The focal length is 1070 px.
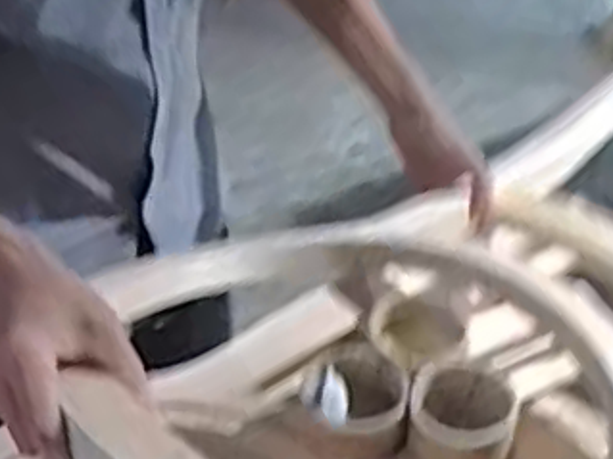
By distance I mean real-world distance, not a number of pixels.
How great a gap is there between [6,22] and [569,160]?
57.8cm

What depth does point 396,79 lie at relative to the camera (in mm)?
1101

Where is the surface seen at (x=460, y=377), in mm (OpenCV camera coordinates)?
(123, 118, 834)

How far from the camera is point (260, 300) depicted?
0.969m

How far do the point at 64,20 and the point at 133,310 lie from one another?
0.787 feet

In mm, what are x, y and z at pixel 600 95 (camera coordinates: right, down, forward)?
(324, -147, 1153)

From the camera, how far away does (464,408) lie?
82.8 centimetres

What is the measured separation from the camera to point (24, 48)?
0.932m

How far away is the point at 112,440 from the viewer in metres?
0.643

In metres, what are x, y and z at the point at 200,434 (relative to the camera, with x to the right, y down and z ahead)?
(-0.083, 0.166, 0.863)

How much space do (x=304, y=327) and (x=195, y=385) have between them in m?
0.106

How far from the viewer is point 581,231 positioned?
1.048 metres

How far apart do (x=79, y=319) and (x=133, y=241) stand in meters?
0.412

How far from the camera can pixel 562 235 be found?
1.066 metres

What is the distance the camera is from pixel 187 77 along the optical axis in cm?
100.6

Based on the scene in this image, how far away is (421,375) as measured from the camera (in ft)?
2.750

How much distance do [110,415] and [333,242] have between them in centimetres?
36.5
